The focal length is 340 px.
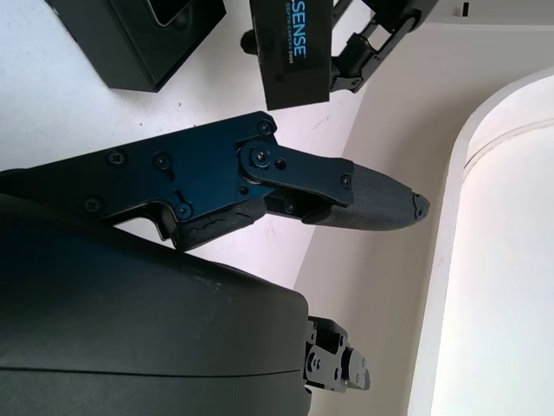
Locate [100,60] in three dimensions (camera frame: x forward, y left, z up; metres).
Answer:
(0.186, 0.101, 0.082)

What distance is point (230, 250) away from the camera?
409mm

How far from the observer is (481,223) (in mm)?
806

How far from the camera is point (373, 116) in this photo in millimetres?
983

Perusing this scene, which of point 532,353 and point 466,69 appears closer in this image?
point 532,353

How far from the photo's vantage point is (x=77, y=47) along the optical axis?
18.9 cm

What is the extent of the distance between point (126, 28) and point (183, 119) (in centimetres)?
12.7

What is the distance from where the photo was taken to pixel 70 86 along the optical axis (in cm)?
19.2

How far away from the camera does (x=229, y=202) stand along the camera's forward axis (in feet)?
0.279

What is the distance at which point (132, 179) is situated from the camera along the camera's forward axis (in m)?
0.076

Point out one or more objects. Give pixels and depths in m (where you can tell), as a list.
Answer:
- box (139, 39): 0.171 m
- lid (299, 48)

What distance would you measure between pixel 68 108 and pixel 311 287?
0.611 metres

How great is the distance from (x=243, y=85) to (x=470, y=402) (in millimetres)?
670

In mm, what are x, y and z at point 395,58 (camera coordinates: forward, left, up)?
(1106, -362, 490)

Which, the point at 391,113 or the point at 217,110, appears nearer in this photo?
the point at 217,110

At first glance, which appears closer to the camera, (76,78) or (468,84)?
(76,78)

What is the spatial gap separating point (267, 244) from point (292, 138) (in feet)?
0.579

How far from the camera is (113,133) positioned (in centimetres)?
22.7
